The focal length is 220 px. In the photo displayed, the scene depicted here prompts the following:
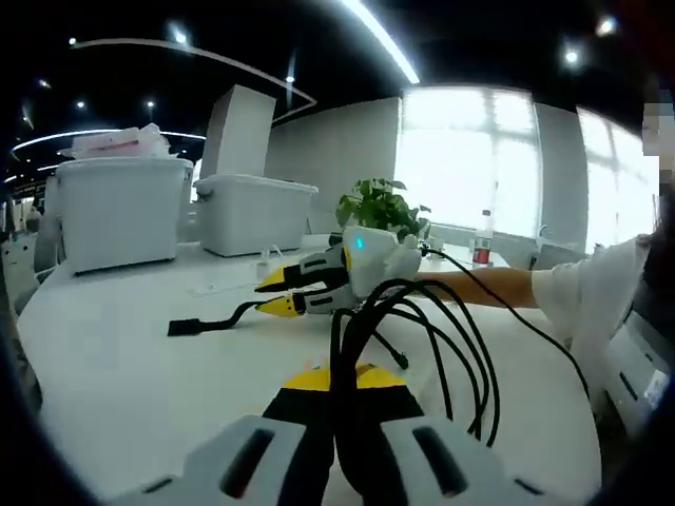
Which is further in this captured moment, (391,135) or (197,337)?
(391,135)

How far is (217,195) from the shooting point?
553 millimetres

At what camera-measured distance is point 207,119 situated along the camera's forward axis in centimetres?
318.1

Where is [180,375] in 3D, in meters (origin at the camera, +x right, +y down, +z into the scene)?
(-0.157, 0.114, 0.145)

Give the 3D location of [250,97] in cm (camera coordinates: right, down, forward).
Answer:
(-129.9, -218.9, 227.1)

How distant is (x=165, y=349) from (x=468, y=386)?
33.2cm

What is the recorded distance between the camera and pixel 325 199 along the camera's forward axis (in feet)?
10.514

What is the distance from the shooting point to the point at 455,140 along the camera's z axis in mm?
2120

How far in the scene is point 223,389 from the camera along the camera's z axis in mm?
149

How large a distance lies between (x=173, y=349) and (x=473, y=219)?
8.542ft

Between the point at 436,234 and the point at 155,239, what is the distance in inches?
98.92

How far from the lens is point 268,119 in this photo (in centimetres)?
263.0

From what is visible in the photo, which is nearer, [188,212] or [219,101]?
[188,212]

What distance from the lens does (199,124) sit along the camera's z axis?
329.5 centimetres

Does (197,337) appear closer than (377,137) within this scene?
Yes

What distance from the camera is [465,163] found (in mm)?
2102

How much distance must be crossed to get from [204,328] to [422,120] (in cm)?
297.2

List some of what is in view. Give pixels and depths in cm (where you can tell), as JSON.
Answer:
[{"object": "black strap", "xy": [216, 322], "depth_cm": 24.8}, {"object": "table", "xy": [116, 358]}]
